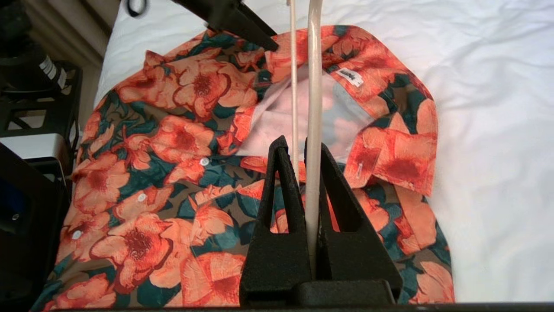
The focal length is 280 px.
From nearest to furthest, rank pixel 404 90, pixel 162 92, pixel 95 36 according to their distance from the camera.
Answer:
pixel 404 90 < pixel 162 92 < pixel 95 36

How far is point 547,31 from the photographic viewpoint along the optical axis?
33.9cm

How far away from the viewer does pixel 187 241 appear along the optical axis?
1.049ft

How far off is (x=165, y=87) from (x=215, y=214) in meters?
0.253

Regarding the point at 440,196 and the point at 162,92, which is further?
the point at 162,92

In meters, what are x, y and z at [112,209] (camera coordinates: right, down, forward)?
(-0.226, 0.072, 0.375)

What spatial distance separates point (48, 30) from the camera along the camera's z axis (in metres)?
1.268

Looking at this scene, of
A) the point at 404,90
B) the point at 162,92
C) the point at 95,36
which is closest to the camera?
the point at 404,90

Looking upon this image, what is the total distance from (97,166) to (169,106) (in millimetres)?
141

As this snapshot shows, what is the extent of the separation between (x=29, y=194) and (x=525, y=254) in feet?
1.965

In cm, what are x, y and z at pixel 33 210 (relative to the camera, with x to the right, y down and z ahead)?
(-35.6, 7.9, 39.8)

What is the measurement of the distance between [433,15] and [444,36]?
1.96 inches

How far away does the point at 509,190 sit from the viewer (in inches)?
10.43

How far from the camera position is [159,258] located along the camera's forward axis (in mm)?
320

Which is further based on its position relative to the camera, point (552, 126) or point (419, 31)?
point (419, 31)

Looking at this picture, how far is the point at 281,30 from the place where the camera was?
484 millimetres

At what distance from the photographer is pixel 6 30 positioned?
0.459 m

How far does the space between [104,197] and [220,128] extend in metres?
0.186

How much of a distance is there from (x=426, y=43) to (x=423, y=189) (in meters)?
0.235

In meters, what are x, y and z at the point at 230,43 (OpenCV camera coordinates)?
(-0.079, -0.187, 0.456)

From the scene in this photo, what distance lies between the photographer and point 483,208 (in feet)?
0.864

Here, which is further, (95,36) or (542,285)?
(95,36)

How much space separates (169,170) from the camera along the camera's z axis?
377 mm
